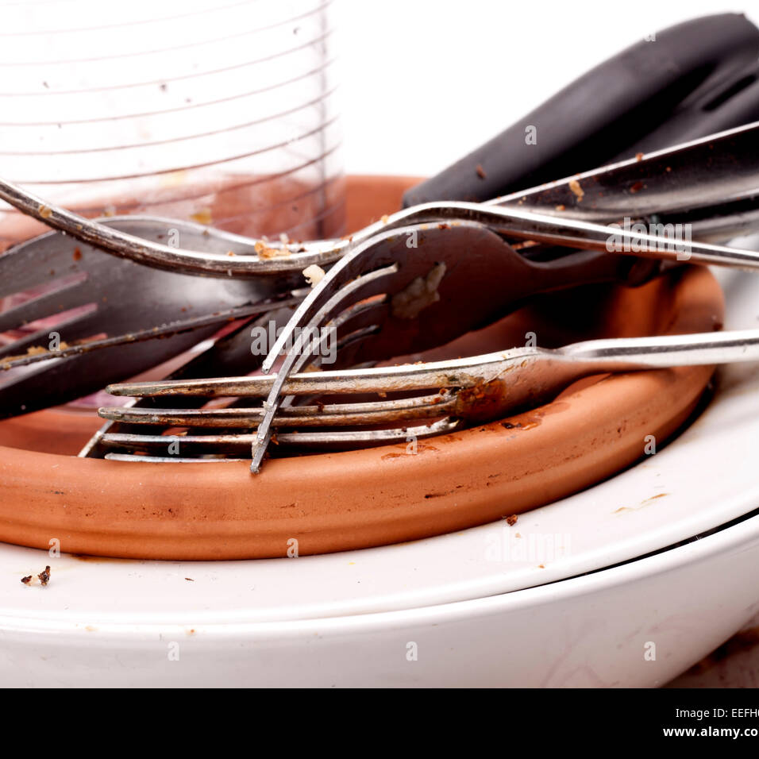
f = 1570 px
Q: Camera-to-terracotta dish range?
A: 23.5 centimeters
